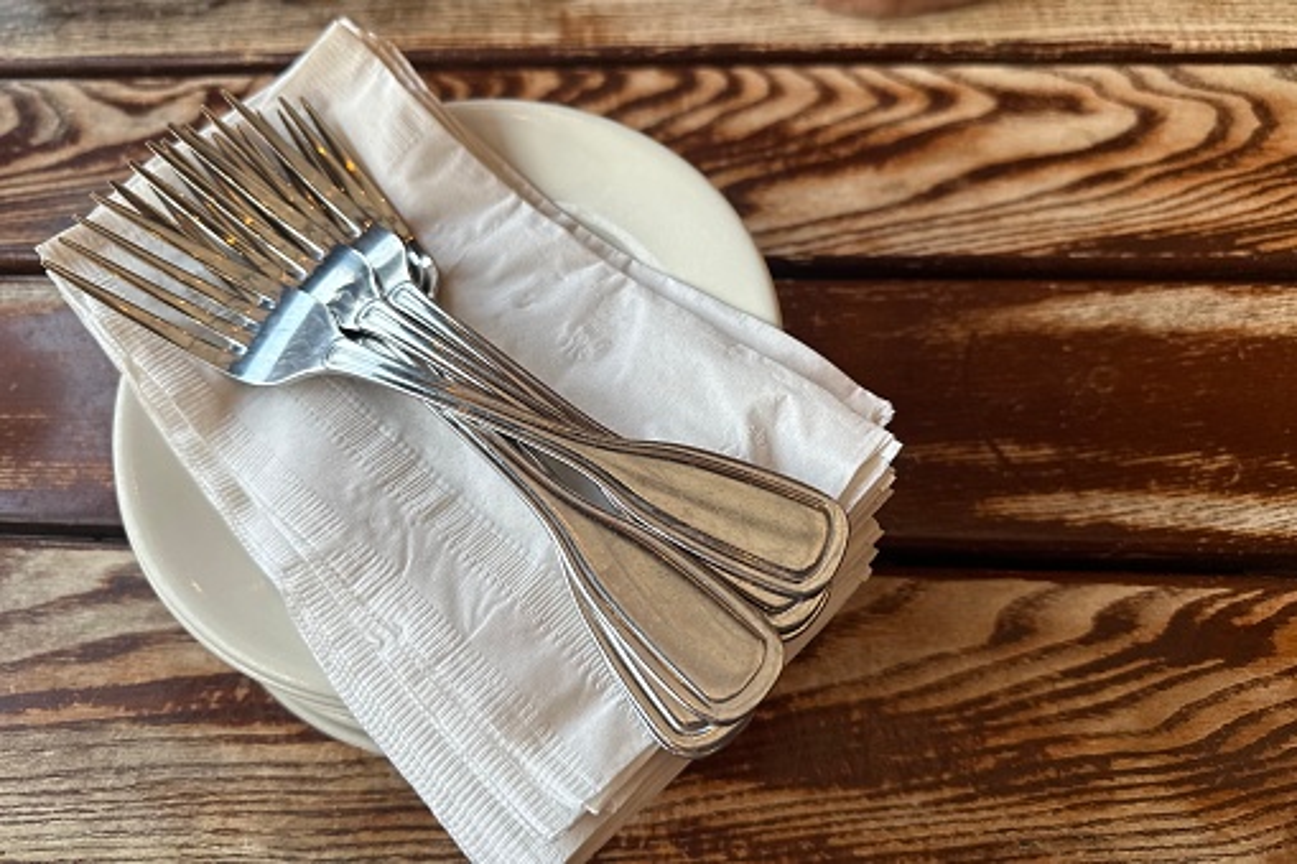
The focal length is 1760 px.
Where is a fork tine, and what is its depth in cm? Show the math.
Position in the image: (156, 322)
Edges: (44, 263), (235, 360)
Size in the image = sqrt((235 - 44)**2 + (360 - 263)**2) = 214 px
Actual size ~ 4.8 cm
Distance from the camera = focal length * actual size / size in the image = 1760 * 4.8 / 214 = 39.5 cm
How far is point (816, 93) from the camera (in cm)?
49.9
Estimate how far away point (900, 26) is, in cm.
51.2
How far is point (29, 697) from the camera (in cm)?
41.2
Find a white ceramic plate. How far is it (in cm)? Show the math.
Position in the image: (572, 179)
Edges: (174, 612), (673, 154)
Size in the image = sqrt((673 - 174)**2 + (612 - 154)**2) = 677 px
Actual size ~ 15.9 cm
Distance from the camera = focal length * actual size / size in the image = 1760 * 15.9 / 677 = 41.3 cm
